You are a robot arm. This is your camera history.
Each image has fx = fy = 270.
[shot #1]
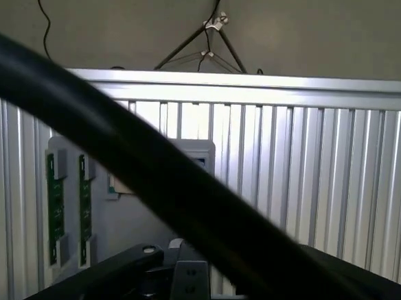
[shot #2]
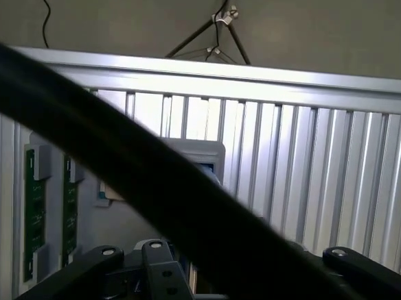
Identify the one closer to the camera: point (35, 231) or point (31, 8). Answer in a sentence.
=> Between point (35, 231) and point (31, 8), the one closer to the camera is point (35, 231).
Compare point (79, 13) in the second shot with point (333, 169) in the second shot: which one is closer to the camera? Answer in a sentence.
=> Of point (79, 13) in the second shot and point (333, 169) in the second shot, the lower depth value goes to point (333, 169) in the second shot.
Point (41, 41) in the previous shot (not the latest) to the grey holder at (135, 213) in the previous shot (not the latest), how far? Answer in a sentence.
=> Measured point to point, point (41, 41) in the previous shot (not the latest) and the grey holder at (135, 213) in the previous shot (not the latest) are 45.7 inches apart.
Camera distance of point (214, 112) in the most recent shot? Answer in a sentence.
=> The distance between the camera and point (214, 112) in the most recent shot comes out to 11.6 inches.
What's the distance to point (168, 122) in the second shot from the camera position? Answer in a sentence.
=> From the lens, point (168, 122) in the second shot is about 11.6 inches away.
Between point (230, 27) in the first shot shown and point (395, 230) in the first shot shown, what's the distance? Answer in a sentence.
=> A straight line from point (230, 27) in the first shot shown to point (395, 230) in the first shot shown would be 41.9 inches long.
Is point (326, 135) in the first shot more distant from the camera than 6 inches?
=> yep
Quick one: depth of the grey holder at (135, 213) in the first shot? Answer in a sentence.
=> The depth of the grey holder at (135, 213) in the first shot is 13.3 inches.
